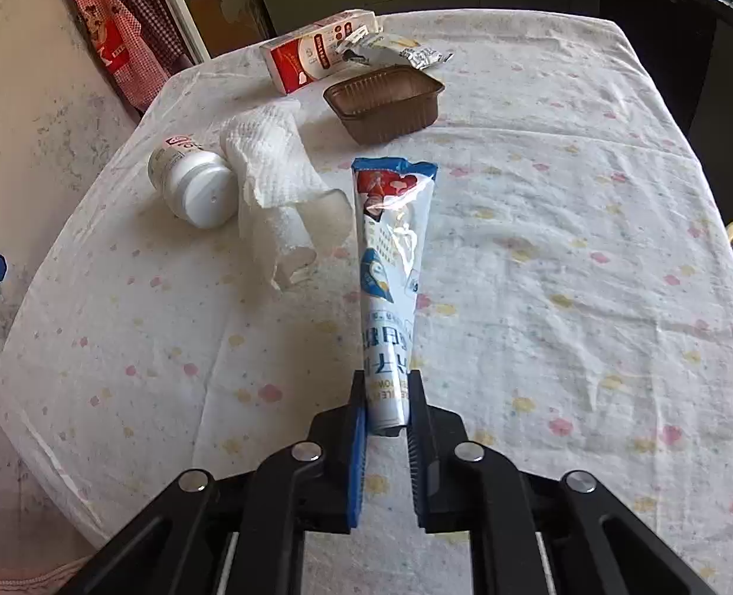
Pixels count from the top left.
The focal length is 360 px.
### Estimate depth: the tablecloth at pixel (566, 262). (in cm)
14.5 cm

